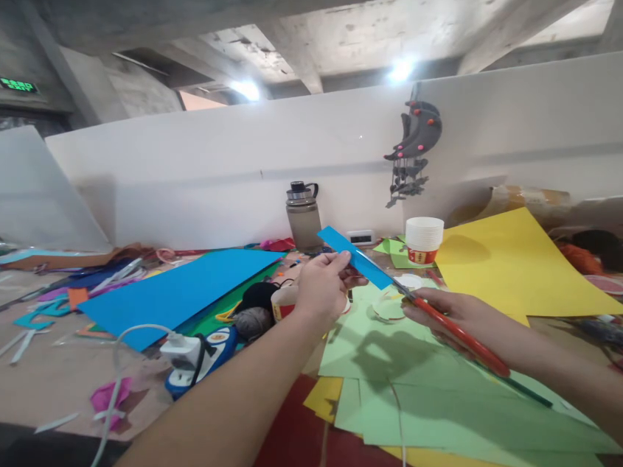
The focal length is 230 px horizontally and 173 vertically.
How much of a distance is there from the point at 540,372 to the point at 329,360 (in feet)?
0.69

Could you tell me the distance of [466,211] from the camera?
0.58 m

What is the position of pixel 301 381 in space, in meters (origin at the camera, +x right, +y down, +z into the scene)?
(-0.011, 0.232, 0.286)

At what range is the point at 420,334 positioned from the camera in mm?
321

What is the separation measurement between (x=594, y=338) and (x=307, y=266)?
1.260ft

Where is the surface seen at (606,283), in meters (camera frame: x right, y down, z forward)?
(0.482, 0.109, 0.356)

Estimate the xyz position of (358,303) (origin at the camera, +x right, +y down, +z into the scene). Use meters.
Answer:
(0.082, 0.160, 0.406)

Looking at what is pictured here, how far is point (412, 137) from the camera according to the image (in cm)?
43.2

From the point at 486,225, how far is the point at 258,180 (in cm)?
56.7

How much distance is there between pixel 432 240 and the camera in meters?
0.46

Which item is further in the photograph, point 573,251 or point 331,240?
point 573,251

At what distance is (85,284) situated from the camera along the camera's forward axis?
59.9 centimetres

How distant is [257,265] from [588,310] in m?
0.59

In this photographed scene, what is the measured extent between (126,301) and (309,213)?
461 millimetres

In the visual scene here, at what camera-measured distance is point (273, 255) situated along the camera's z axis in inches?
24.95

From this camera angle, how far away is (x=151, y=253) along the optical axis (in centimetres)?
73.8

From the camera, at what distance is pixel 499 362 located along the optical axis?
190mm

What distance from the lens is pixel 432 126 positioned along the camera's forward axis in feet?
1.28

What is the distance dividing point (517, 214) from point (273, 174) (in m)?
0.57
